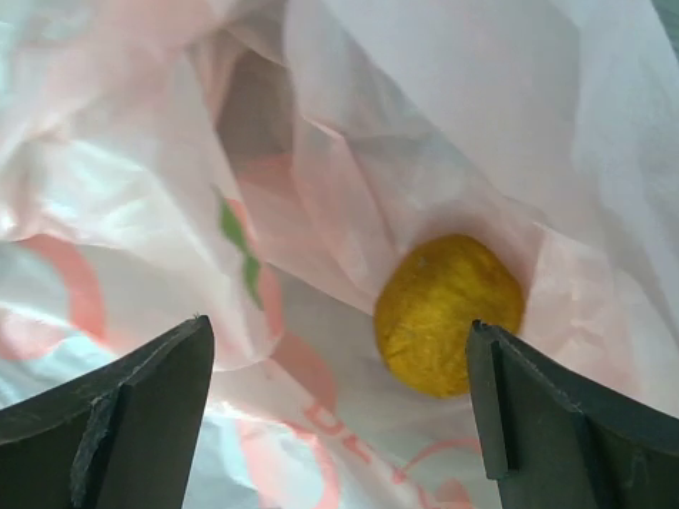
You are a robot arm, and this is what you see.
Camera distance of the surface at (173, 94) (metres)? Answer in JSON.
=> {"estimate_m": 0.165}
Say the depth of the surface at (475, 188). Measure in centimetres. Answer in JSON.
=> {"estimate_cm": 21.5}
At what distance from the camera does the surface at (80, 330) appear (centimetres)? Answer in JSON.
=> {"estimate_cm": 15.8}
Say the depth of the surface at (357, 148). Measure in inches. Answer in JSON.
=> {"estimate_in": 8.8}
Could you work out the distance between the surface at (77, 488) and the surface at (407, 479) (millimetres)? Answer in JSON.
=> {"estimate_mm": 159}
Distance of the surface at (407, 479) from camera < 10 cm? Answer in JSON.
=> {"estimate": false}
